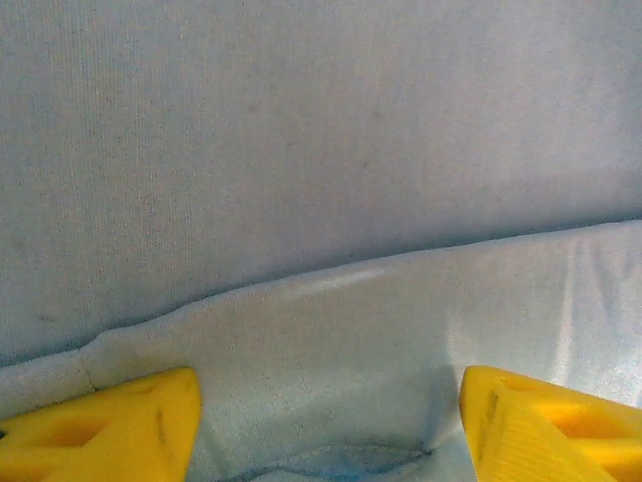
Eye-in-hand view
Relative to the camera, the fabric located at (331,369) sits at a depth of 10 centimeters.
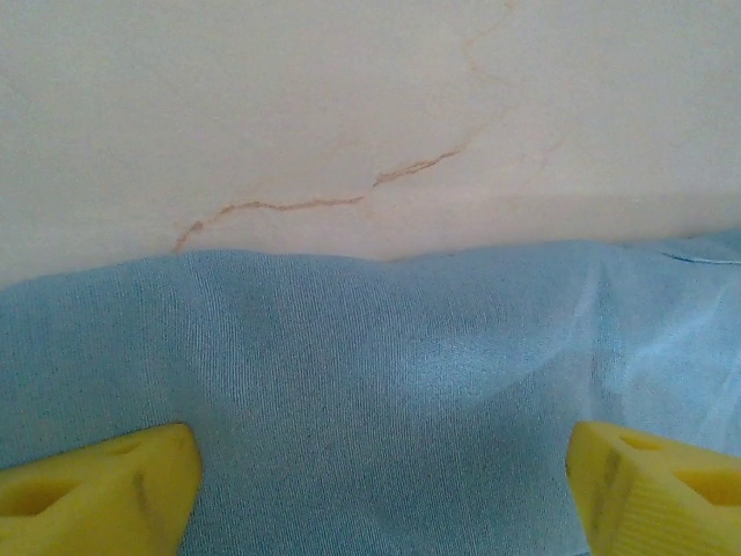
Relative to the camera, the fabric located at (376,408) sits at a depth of 10 centimeters.
